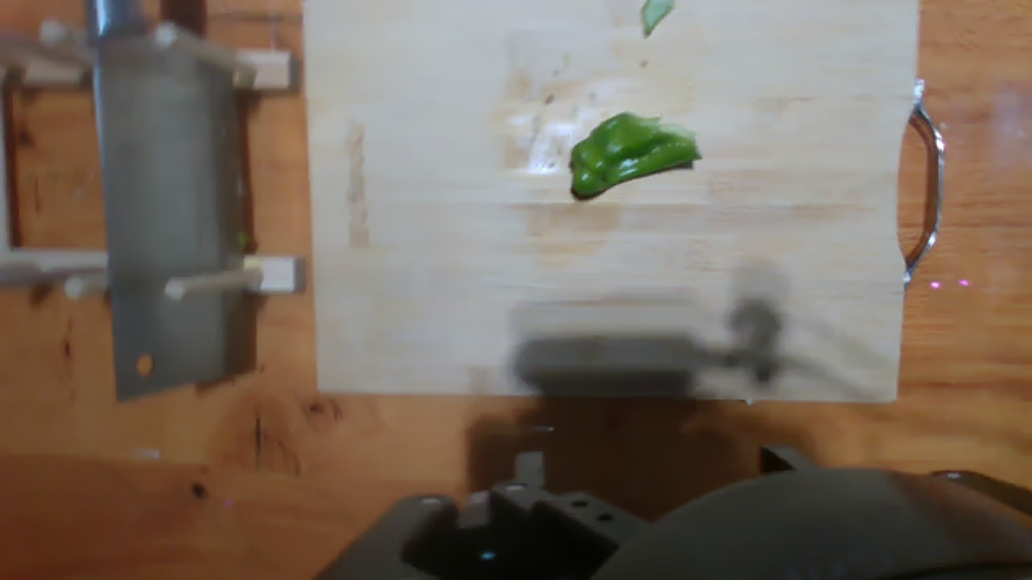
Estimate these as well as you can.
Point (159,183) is 7 centimeters above the work surface.
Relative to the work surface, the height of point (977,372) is 0 centimeters.
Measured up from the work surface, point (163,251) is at 7 centimeters.
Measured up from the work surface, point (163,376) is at 7 centimeters.
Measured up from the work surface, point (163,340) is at 7 centimeters.
